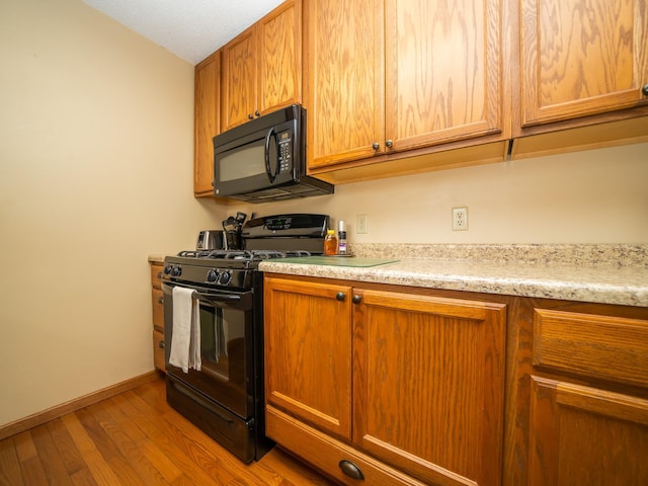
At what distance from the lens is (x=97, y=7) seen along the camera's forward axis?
1562 millimetres

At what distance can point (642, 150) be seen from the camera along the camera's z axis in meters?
0.94

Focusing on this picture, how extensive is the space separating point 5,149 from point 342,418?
6.82 ft

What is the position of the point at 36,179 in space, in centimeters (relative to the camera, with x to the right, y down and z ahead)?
(-157, -35, 138)

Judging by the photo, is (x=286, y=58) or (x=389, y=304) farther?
(x=286, y=58)

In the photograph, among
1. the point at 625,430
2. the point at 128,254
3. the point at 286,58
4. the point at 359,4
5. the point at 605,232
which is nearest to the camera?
the point at 625,430

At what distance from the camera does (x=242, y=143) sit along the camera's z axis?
1597 millimetres

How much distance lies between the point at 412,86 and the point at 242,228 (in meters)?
1.46

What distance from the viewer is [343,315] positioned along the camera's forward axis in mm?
911

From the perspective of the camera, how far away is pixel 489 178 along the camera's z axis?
3.94 ft

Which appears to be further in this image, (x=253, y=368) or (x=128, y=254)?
(x=128, y=254)

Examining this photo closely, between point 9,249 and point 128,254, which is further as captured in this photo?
point 128,254

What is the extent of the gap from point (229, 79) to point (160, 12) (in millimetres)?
497

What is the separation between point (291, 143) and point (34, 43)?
150cm

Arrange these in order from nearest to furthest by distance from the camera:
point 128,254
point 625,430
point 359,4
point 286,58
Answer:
point 625,430, point 359,4, point 286,58, point 128,254

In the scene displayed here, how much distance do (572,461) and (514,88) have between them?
3.59 ft

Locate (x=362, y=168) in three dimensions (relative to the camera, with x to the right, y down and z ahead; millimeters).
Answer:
(208, -398, 1341)

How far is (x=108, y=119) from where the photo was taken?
164 centimetres

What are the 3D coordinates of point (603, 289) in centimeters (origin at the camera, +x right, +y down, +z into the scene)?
(61, 10, 55)

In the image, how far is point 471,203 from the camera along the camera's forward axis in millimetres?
1241

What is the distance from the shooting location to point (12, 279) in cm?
131

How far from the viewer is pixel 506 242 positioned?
1156 mm

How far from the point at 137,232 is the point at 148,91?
103cm
